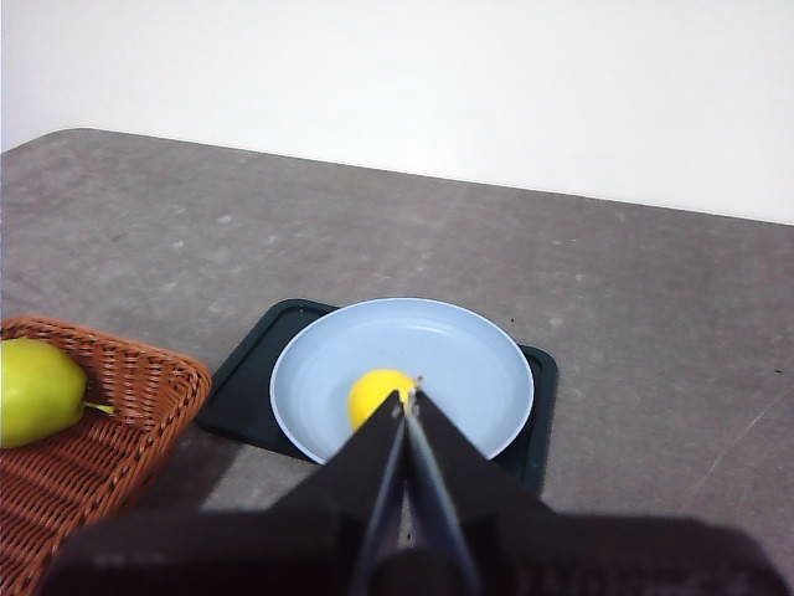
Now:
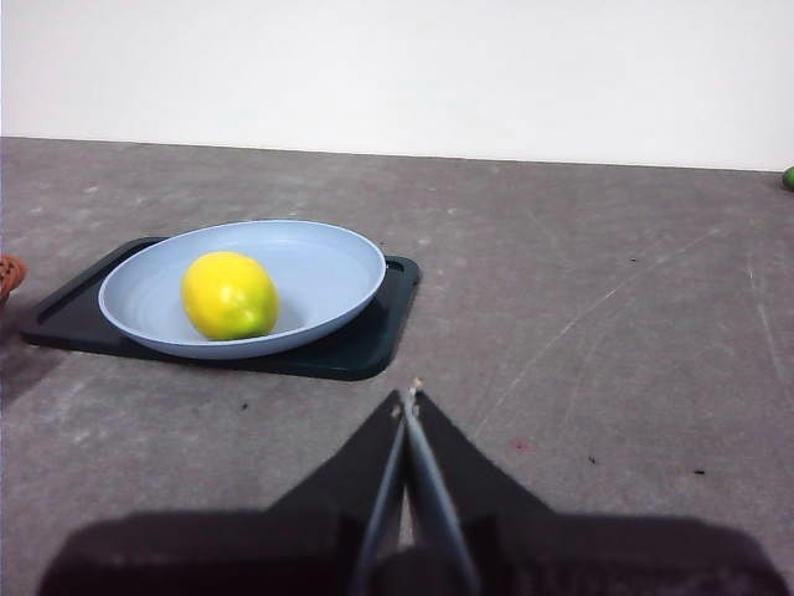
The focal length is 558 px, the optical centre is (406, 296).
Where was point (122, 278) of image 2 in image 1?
[286, 367]
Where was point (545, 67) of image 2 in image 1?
[690, 115]
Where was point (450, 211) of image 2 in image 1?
[579, 278]
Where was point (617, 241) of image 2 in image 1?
[760, 341]
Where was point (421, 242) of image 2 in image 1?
[552, 323]
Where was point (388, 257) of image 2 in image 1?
[525, 349]
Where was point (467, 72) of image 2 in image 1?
[602, 113]
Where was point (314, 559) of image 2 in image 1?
on the gripper
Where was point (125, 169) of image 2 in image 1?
[252, 191]
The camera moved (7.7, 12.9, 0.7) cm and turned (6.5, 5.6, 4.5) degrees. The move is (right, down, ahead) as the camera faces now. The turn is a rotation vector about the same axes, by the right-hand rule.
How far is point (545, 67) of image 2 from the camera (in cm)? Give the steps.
Same point in image 1: (690, 115)
Lens distortion: small
With the camera's turn undone = (690, 115) rotated by (-6.5, -5.6, -4.5) degrees = (606, 171)
Parallax in y = 171 - 67 = 104 px
Pixels from centre = 171 - 296 = -125 px
Depth = (focal length × move down - pixels from centre × move ahead) / parallax = (558 × 12.9 - (-125) × 0.7) / 104 = (7198.2 - (-87.5)) / 104 = 7285.7 / 104 = 70.1 cm
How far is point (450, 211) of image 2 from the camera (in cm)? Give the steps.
Same point in image 1: (579, 278)
Lens distortion: small
With the camera's turn undone = (579, 278) rotated by (-6.5, -5.6, -4.5) degrees = (522, 330)
Parallax in y = 330 - 211 = 119 px
Pixels from centre = 330 - 296 = 34 px
Depth = (focal length × move down - pixels from centre × move ahead) / parallax = (558 × 12.9 - 34 × 0.7) / 119 = (7198.2 - 23.8) / 119 = 7174.4 / 119 = 60.3 cm
